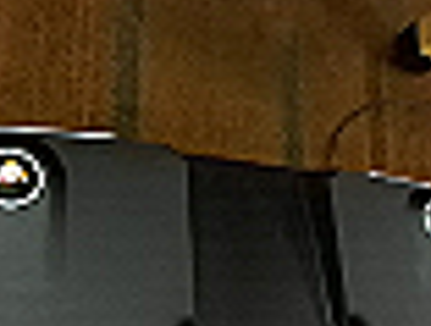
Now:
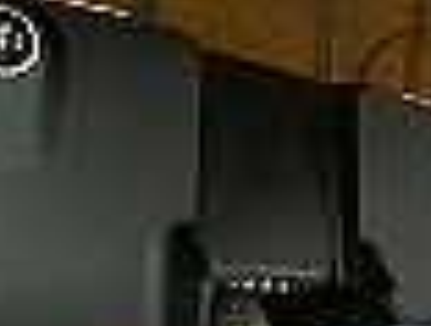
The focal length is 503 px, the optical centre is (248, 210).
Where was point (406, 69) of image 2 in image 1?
[371, 140]
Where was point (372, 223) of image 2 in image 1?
[359, 299]
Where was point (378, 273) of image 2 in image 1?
out of view
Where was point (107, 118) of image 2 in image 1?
[107, 233]
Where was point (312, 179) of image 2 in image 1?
[297, 262]
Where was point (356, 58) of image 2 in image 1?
[324, 134]
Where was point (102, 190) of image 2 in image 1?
[107, 300]
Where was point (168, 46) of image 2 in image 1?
[156, 162]
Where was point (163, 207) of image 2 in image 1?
[164, 308]
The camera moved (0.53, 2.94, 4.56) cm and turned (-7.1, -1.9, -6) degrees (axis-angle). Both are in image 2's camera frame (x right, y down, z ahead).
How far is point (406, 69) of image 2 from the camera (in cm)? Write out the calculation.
In image 1: (371, 140)
Lens distortion: small
Without the rotation = (371, 140) rotated by (7.1, 1.9, 6) degrees = (402, 89)
Shift in y = 89 - 69 = 20 px
Pixels from centre = 89 - 210 = -121 px
Depth = (focal length × move down - pixels from centre × move ahead) / shift = (503 × 2.94 - (-121) × 4.56) / 20 = (1478.82 - (-551.76)) / 20 = 2030.58 / 20 = 101.5 cm
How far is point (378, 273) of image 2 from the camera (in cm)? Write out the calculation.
In image 1: out of view, so can't triangulate
Depth by eye ≈ 54.7 cm
